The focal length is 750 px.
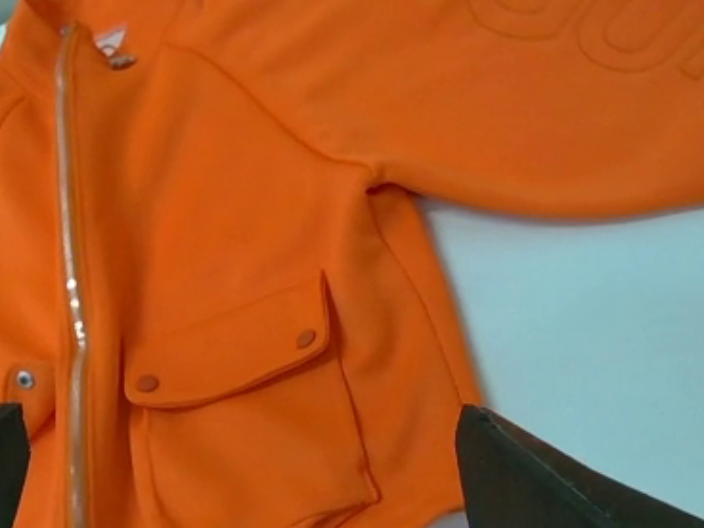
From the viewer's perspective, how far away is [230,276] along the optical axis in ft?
1.84

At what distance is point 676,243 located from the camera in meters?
0.48

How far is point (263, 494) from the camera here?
18.37 inches

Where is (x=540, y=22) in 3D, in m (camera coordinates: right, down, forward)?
(0.136, -0.176, 0.582)

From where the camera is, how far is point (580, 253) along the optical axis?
498 mm

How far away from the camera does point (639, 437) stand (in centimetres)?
43.3

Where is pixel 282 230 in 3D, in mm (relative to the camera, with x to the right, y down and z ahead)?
(-53, -24, 563)

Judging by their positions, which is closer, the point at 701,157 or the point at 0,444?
the point at 0,444

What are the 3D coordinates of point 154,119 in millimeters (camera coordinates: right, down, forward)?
(-174, -126, 655)

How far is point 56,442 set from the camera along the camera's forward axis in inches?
21.43

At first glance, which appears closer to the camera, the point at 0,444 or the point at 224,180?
the point at 0,444

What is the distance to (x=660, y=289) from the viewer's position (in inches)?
18.53

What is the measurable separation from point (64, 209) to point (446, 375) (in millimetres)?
327

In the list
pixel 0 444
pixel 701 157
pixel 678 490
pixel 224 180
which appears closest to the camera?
pixel 0 444

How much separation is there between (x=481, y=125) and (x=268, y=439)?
26.6cm

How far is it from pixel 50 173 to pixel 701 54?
20.67 inches

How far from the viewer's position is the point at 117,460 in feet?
1.66

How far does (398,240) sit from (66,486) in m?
0.28

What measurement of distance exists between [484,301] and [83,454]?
0.959ft

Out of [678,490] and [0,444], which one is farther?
[678,490]

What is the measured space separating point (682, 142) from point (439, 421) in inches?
9.09

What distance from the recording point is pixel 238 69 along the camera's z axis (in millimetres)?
660

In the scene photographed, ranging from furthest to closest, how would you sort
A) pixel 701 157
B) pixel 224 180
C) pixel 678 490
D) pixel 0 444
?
pixel 224 180, pixel 701 157, pixel 678 490, pixel 0 444
